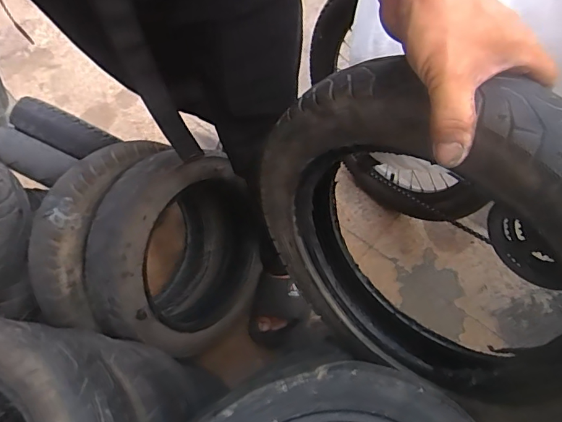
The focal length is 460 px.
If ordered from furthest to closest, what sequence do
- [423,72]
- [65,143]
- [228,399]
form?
[65,143] → [228,399] → [423,72]

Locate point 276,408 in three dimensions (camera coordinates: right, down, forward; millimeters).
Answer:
(-2, 171, 404)

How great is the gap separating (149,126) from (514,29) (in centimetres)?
114.0

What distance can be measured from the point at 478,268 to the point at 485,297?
76 millimetres

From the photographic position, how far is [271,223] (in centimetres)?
48.9

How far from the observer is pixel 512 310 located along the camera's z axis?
3.040 ft

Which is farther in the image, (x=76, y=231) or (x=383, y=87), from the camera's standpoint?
(x=76, y=231)

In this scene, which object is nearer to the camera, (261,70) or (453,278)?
(261,70)

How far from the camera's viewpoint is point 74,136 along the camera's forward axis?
0.854 metres

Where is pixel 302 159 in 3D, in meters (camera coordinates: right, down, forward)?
(0.020, -0.044, 0.393)

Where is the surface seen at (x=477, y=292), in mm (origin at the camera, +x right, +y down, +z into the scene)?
(427, 177, 951)

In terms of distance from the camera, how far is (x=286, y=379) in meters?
0.412

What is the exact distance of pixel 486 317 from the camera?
909 mm

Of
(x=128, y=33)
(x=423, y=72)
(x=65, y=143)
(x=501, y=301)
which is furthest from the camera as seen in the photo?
(x=501, y=301)

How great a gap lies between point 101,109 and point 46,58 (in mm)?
271

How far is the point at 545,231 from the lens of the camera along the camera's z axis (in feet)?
0.885

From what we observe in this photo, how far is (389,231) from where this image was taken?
1029 mm

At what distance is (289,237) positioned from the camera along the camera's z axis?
0.487 m

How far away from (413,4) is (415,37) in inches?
0.71

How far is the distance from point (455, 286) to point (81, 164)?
76.3cm

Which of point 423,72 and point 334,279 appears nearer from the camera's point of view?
point 423,72

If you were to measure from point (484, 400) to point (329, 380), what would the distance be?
0.141 m

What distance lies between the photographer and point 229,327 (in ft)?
3.121
